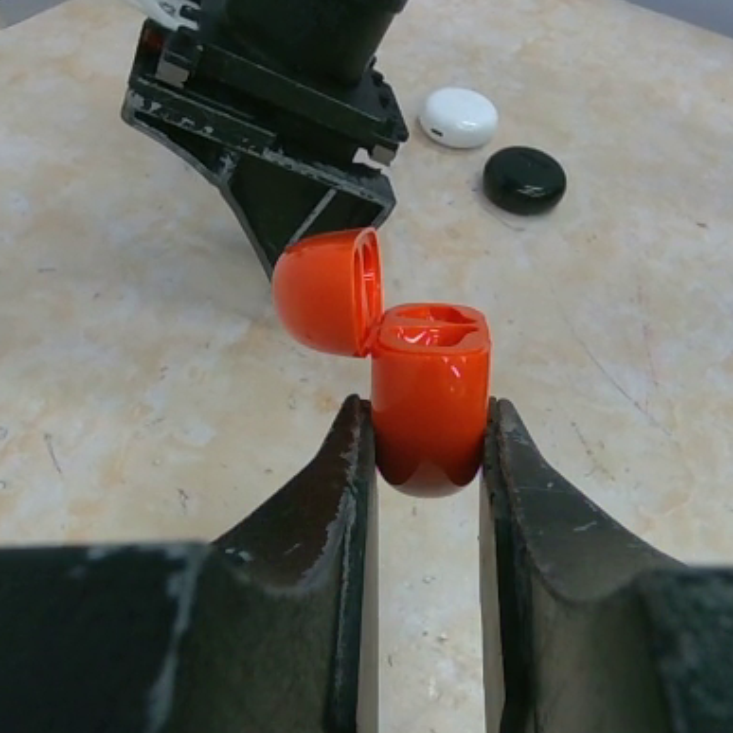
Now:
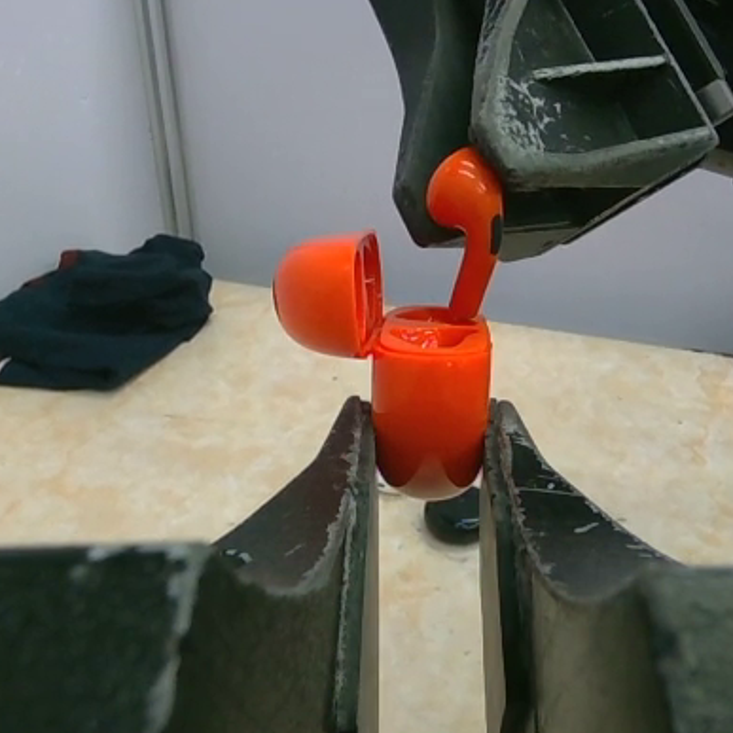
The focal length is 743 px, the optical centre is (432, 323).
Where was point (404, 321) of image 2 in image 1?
moved
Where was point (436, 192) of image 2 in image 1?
moved
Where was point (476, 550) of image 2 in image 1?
[535, 222]
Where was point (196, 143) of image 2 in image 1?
out of view
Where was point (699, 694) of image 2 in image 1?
on the gripper
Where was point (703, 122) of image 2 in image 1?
moved
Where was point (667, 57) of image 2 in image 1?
out of view
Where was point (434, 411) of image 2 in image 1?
moved
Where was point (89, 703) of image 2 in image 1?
on the gripper
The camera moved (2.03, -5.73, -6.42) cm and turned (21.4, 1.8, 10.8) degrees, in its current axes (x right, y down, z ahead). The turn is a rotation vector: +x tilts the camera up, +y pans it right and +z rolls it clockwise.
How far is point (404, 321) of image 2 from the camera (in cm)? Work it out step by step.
Match in image 1: it moved, so can't triangulate
Depth ≈ 12.8 cm
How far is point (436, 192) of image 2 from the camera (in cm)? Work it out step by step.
Match in image 1: it moved, so can't triangulate
Depth ≈ 13.0 cm
